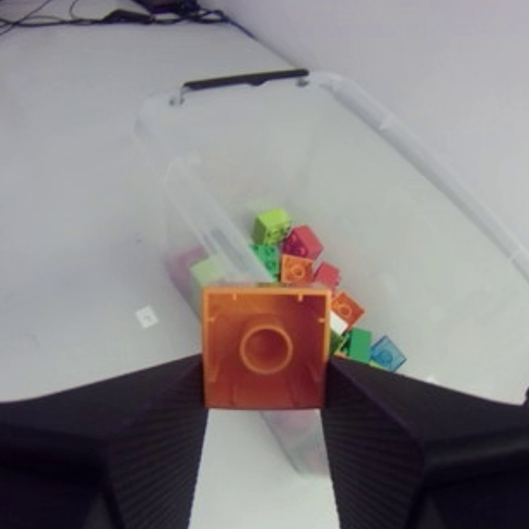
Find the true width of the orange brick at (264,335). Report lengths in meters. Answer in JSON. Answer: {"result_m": 0.031}
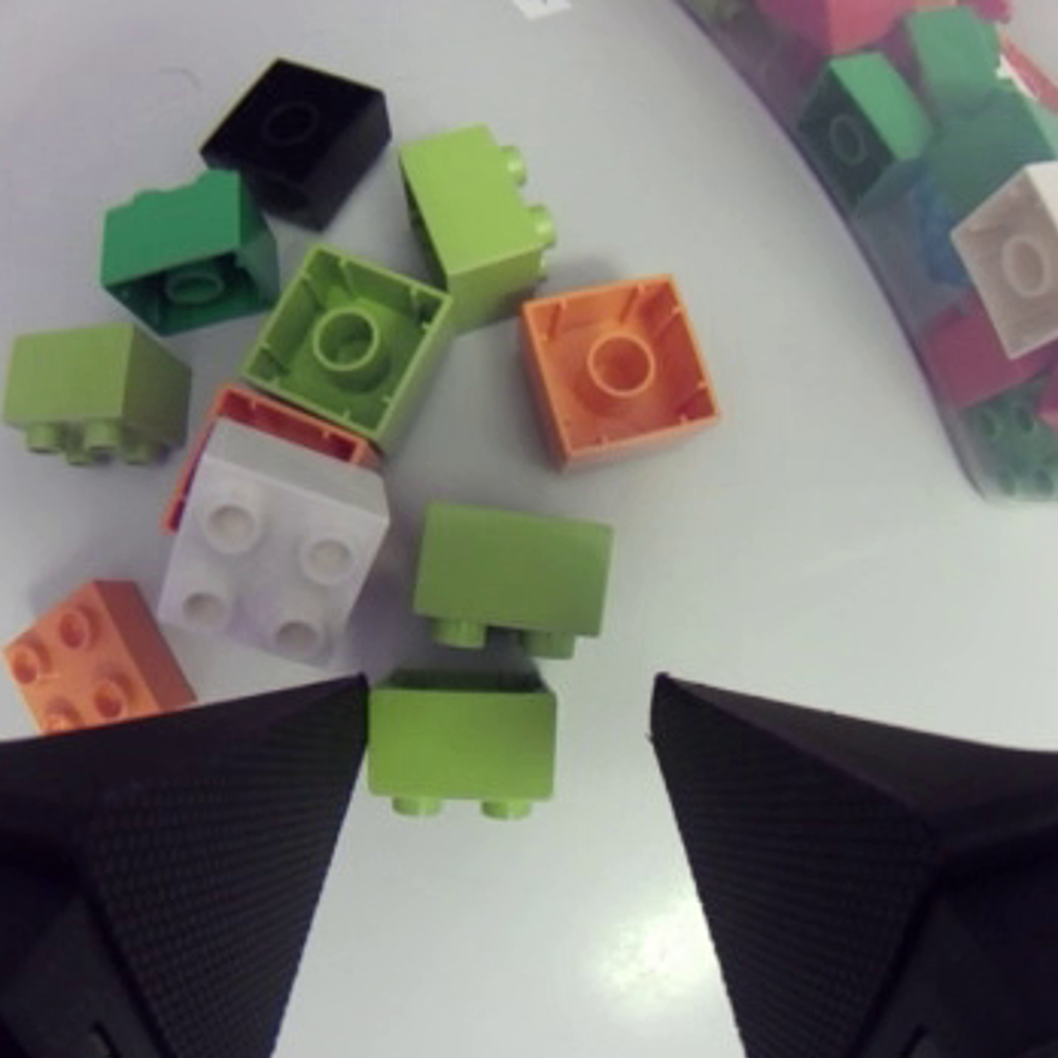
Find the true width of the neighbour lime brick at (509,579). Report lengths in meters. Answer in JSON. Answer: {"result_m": 0.019}
